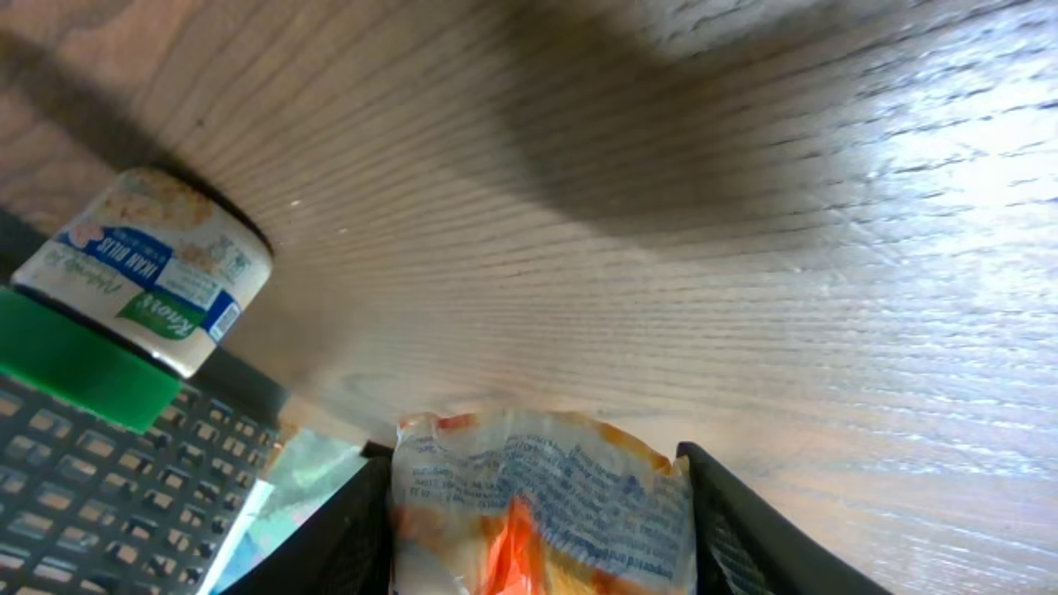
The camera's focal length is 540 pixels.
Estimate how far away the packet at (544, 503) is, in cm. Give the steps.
Actual size ≈ 4.5 cm
Opposite edges: (394, 503), (690, 503)
Apparent size = 690 − 394 = 296 px
Distance from the camera = focal length × actual size / apparent size = 540 × 4.5 / 296 = 8.2 cm
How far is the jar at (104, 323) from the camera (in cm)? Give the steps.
Actual size ≈ 7.9 cm
Opposite edges: (50, 393), (203, 196)
Apparent size = √((203 − 50)² + (393 − 196)²) = 249 px
Distance from the camera = focal length × actual size / apparent size = 540 × 7.9 / 249 = 17.1 cm
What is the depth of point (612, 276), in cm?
13.5
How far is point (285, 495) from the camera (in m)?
0.946
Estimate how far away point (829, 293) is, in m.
0.107
